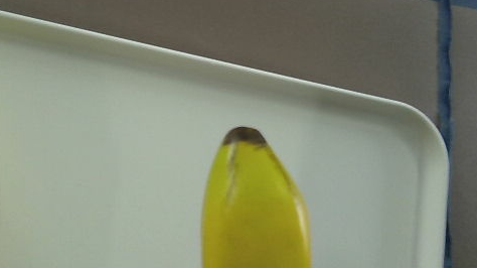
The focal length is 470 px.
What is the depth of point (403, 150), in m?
0.271
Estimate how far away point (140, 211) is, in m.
0.238
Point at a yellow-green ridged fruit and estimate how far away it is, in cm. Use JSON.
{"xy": [255, 214], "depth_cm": 14.4}
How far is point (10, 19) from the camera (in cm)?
23.2
